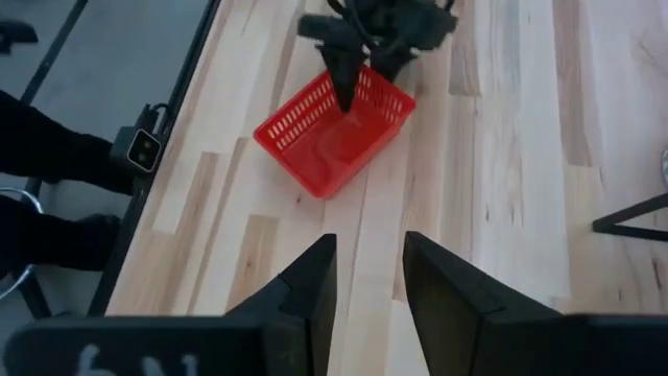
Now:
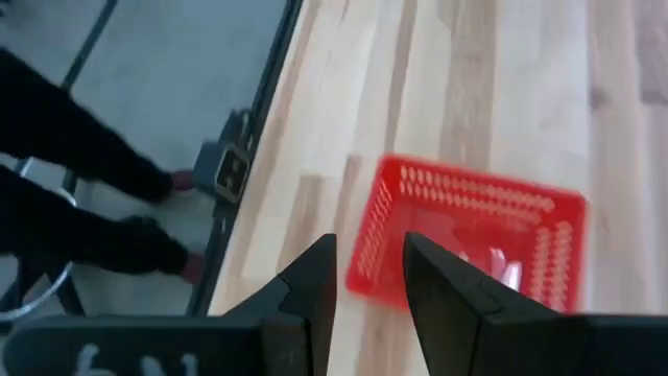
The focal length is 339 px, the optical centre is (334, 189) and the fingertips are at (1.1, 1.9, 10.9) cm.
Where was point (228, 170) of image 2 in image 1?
[140, 147]
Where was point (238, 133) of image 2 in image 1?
[152, 121]
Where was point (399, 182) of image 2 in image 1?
[276, 144]
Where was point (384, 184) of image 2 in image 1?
[264, 146]
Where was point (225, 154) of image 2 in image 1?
[138, 134]
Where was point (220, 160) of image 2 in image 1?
[133, 138]
